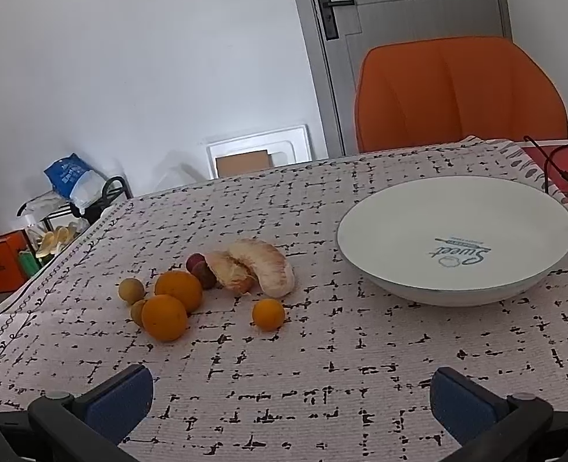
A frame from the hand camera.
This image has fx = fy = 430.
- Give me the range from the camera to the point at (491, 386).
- Roughly 232 mm.
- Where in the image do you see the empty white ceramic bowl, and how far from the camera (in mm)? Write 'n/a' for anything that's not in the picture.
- (393, 219), 415 mm
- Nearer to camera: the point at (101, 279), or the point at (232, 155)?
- The point at (101, 279).
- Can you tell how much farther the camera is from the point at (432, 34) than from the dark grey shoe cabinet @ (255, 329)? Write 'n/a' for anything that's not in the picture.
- n/a
